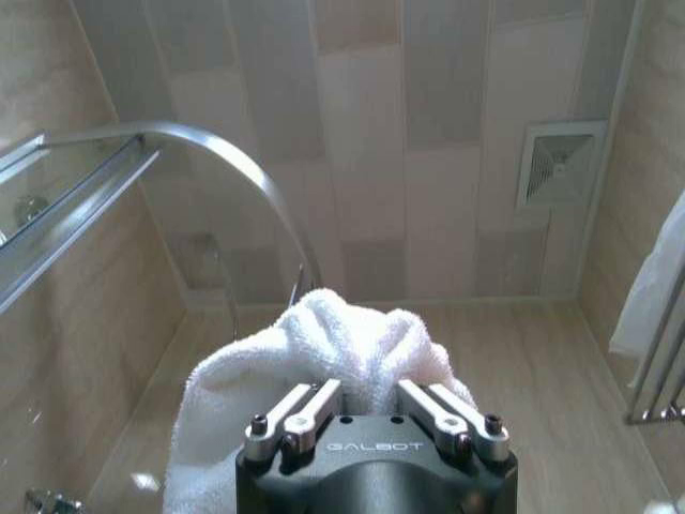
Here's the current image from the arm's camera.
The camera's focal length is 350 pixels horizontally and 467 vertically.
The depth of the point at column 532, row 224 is 1527 mm.
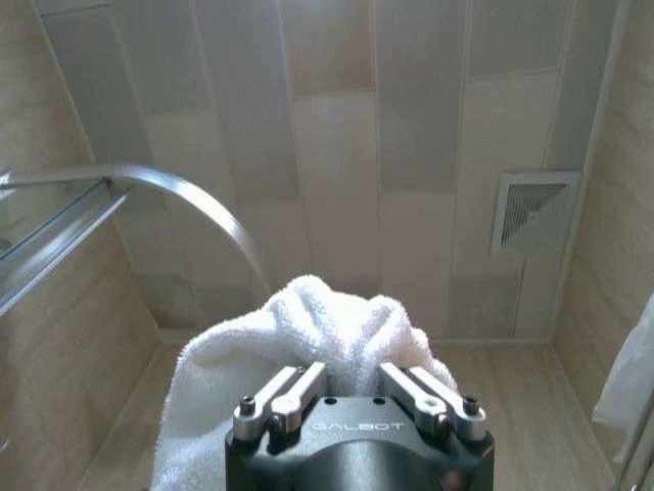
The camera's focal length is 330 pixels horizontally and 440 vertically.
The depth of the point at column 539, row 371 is 1492 mm.
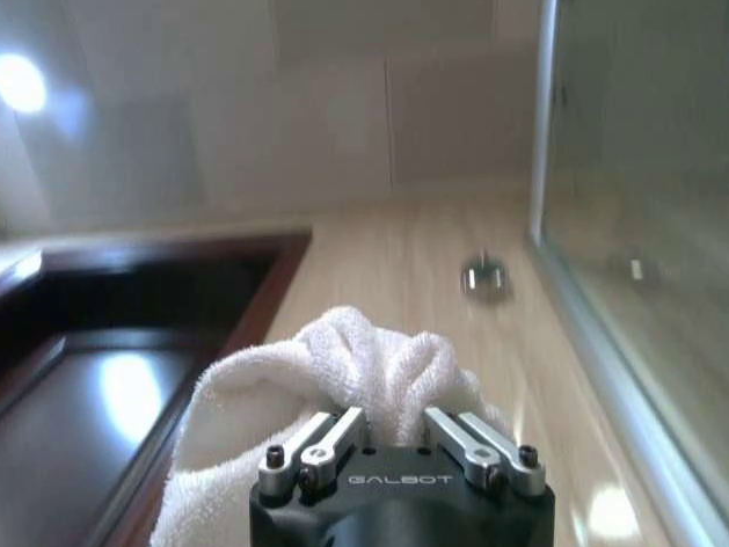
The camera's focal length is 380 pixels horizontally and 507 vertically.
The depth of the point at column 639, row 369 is 456 mm.
